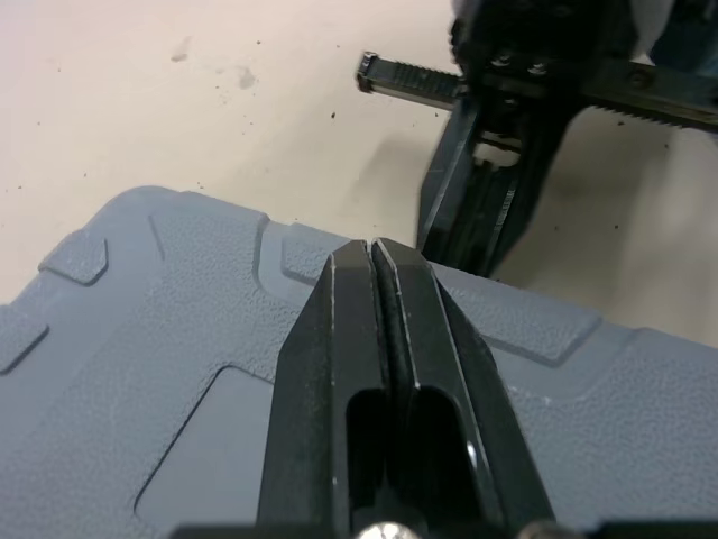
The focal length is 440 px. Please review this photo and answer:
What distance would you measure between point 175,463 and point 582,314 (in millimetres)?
90

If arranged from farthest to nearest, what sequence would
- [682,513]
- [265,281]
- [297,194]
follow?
1. [297,194]
2. [265,281]
3. [682,513]

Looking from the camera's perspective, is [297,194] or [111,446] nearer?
[111,446]

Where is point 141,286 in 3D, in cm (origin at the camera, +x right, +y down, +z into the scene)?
(-5.3, 0.4, 10.5)

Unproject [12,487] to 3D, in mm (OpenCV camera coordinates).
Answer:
(-63, 39, 78)

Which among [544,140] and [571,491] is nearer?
[571,491]

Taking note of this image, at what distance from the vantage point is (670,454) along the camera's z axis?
0.08 metres

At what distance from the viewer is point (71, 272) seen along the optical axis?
0.11 metres

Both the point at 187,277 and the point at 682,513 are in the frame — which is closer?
the point at 682,513

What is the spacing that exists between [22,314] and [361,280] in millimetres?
91

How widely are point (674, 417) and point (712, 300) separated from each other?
2.93 inches

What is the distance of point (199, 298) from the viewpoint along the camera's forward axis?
0.337 ft

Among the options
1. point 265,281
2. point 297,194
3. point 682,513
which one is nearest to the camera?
point 682,513

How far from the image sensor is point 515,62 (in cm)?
12.5

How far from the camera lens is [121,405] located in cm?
8.8

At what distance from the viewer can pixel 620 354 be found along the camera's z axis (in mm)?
89

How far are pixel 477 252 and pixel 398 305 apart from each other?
0.215 feet

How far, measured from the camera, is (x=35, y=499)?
0.08 meters

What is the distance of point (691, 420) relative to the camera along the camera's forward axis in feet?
0.26

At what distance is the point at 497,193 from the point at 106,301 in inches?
4.31

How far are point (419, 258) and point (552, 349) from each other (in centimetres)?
3.4

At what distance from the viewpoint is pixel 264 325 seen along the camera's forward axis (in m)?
0.10

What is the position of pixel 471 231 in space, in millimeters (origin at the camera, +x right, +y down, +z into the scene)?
(34, -12, 131)
